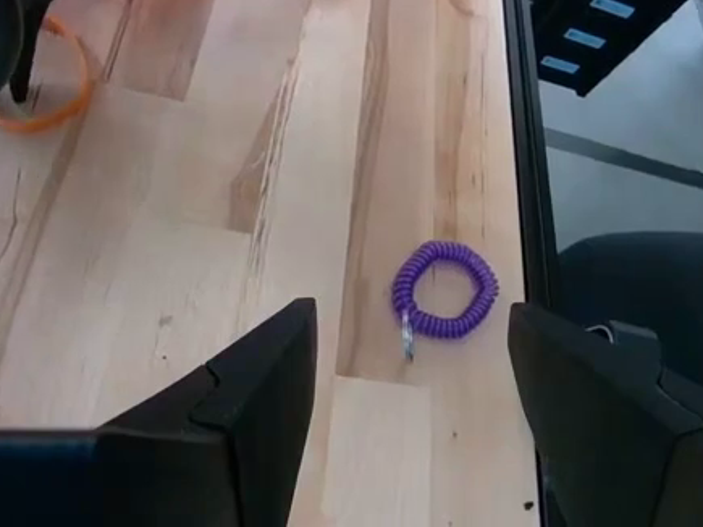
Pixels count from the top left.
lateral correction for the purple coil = 25 millimetres to the right
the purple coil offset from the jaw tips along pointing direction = 139 millimetres
